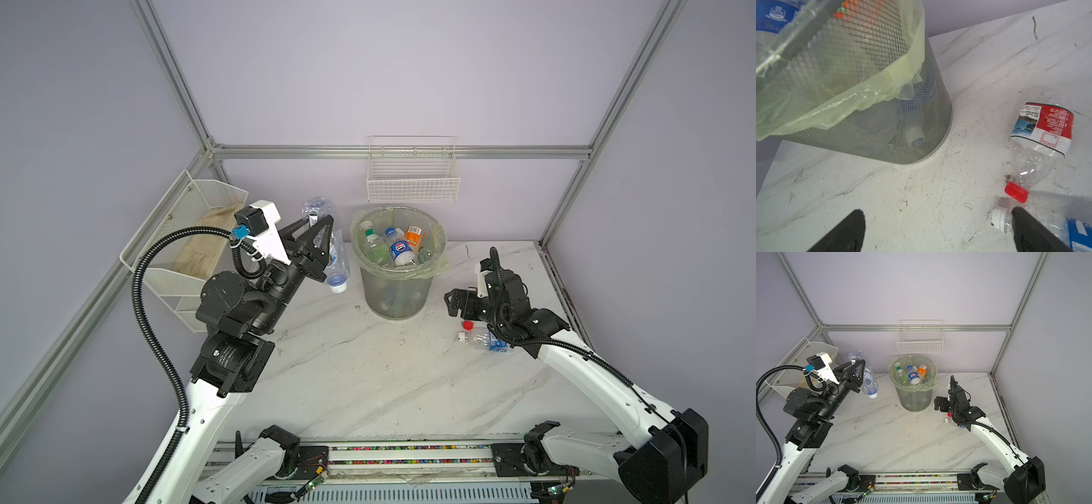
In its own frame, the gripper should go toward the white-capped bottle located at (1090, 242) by 17.1 centimetres right and 9.4 centimetres down.
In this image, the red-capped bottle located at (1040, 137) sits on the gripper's right.
